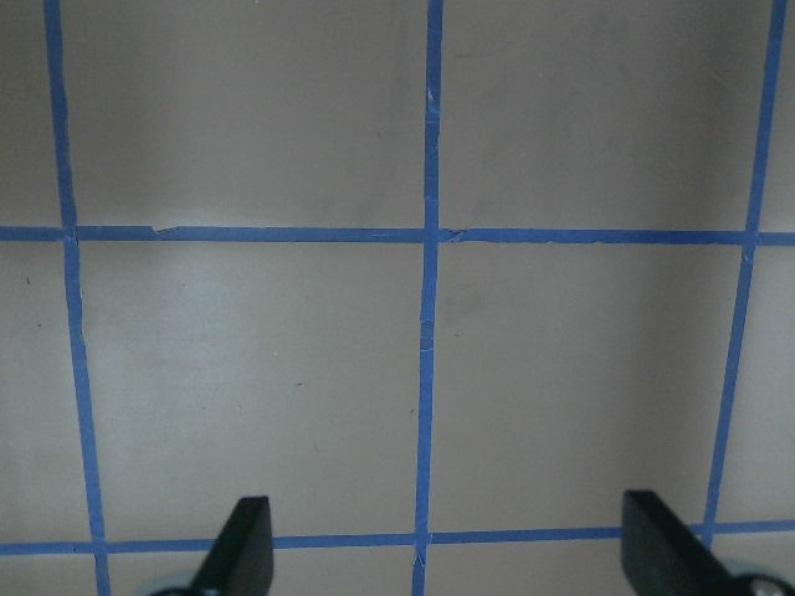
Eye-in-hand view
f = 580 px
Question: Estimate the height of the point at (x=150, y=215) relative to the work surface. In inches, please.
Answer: 0.0

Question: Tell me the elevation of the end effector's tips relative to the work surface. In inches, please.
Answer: 10.3

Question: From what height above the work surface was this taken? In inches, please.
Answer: 15.9

